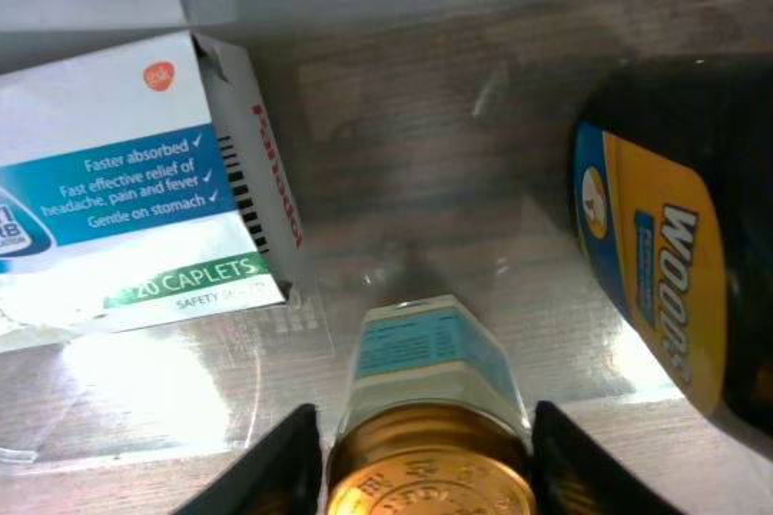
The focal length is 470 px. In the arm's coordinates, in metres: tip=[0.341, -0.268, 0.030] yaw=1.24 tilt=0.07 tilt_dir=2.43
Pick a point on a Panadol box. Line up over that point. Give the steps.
Panadol box: at (138, 229)
Going straight down, the gripper lands at: (425, 326)
Offset right in the picture ≈ -0.050 m
Offset up in the picture ≈ 0.041 m
Picture right, in the arm's axes = (cos(yaw), sin(yaw)) = (cos(1.24), sin(1.24)) = (0.325, 0.946)
Picture up, in the arm's axes = (-sin(yaw), cos(yaw)) = (-0.946, 0.325)
Move = offset right * picture right + offset up * picture up = -0.050 * (0.325, 0.946) + 0.041 * (-0.946, 0.325) = (-0.055, -0.034) m
New position = tip + move = (0.341, -0.268) + (-0.055, -0.034) = (0.286, -0.302) m
Length of the move = sqrt((-0.055)^2 + (-0.034)^2) = 0.065 m
Lined up already (within 0.02 m)? 0.065 >= 0.02, so no
